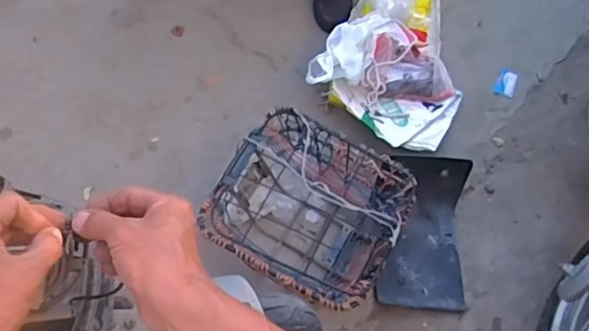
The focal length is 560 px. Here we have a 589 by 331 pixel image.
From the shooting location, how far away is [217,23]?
127.2 centimetres

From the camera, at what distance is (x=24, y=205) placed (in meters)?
0.42

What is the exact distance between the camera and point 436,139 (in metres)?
1.18

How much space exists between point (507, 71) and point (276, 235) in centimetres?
65.3

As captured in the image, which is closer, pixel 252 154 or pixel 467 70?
pixel 252 154

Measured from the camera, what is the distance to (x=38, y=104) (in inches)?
46.00

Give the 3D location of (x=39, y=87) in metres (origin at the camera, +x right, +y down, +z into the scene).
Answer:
(-0.568, -0.173, 1.183)

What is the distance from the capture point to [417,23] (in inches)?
49.77

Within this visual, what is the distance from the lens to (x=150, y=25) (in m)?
1.28

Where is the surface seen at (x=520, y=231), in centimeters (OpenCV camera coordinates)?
(45.4, 12.9, 120.6)

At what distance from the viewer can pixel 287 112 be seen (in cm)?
107.7

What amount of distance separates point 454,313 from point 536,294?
0.16m

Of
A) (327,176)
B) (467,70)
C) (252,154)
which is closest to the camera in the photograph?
(252,154)

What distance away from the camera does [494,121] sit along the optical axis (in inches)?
50.29

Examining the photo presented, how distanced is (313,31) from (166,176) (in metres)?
0.48

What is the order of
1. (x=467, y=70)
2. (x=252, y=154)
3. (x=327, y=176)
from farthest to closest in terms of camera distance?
1. (x=467, y=70)
2. (x=327, y=176)
3. (x=252, y=154)

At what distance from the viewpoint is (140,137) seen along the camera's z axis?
3.907ft

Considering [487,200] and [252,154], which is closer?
[252,154]

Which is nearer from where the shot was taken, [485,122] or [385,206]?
[385,206]

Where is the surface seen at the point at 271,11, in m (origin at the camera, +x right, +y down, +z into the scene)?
(-0.054, -0.355, 1.268)

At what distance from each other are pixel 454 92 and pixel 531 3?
1.220ft

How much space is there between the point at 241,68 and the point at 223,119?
12.6cm

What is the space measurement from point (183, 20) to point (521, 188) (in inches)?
32.72
